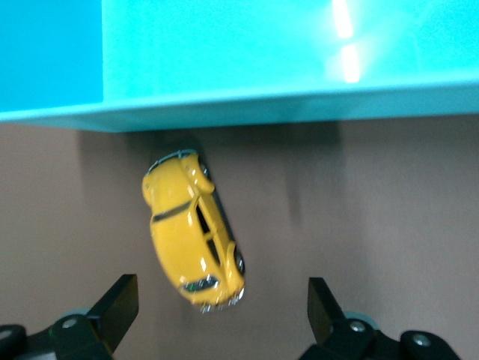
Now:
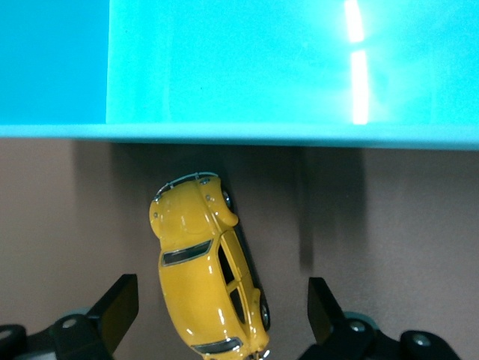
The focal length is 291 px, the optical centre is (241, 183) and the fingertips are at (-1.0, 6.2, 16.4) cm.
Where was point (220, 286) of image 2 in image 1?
[198, 236]
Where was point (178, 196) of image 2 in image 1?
[164, 169]
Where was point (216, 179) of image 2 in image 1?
[194, 154]
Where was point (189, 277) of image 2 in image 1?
[174, 230]
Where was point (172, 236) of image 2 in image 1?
[160, 202]
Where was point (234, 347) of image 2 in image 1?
[214, 285]
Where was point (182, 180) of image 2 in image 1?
[168, 158]
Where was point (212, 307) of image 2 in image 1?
[193, 252]
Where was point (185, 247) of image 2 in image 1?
[170, 209]
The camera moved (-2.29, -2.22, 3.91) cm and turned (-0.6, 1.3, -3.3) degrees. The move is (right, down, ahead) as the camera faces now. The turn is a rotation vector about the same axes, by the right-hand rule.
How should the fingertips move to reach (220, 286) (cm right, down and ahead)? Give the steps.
Match in image 1: (198, 236)
Lens distortion: small
With the camera's turn undone = (198, 236) rotated by (0.6, -1.3, 3.3) degrees = (188, 230)
Shift in y = 230 − 286 = -56 px
Pixels from centre = 230 − 183 = 47 px
Depth = (focal length × move down − pixels from centre × move ahead) ÷ shift = (291 × (-2.22) − 47 × 3.91) ÷ (-56) = (-646.02 − 183.77) ÷ (-56) = -829.79 ÷ (-56) = 14.8 cm
Right of the camera = (x − centre x) × depth ÷ focal length = (220 − 241) × 14.8 ÷ 291 = -1.1 cm
Down from the camera = (y − centre y) × depth ÷ focal length = (286 − 183) × 14.8 ÷ 291 = 5.2 cm
From the fingertips = (right, down, depth) − fingertips = (-1.1, 5.2, 14.8) − (-1.0, 6.2, 16.4) = (-0.1, -1.0, -1.6) cm
Between the fingers? maybe
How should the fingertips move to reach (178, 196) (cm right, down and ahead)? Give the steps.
Match in image 1: (164, 169)
Lens distortion: small
With the camera's turn undone = (164, 169) rotated by (0.6, -1.3, 3.3) degrees = (158, 161)
Shift in y = 161 − 196 = -35 px
Pixels from centre = 161 − 183 = -22 px
Depth = (focal length × move down − pixels from centre × move ahead) ÷ shift = (291 × (-2.22) − (-22) × 3.91) ÷ (-35) = (-646.02 − (-86.02)) ÷ (-35) = -560 ÷ (-35) = 16.0 cm
Right of the camera = (x − centre x) × depth ÷ focal length = (178 − 241) × 16.0 ÷ 291 = -3.5 cm
Down from the camera = (y − centre y) × depth ÷ focal length = (196 − 183) × 16.0 ÷ 291 = 0.7 cm
From the fingertips = (right, down, depth) − fingertips = (-3.5, 0.7, 16.0) − (-1.0, 6.2, 16.4) = (-2.5, -5.5, -0.4) cm
Between the fingers? no
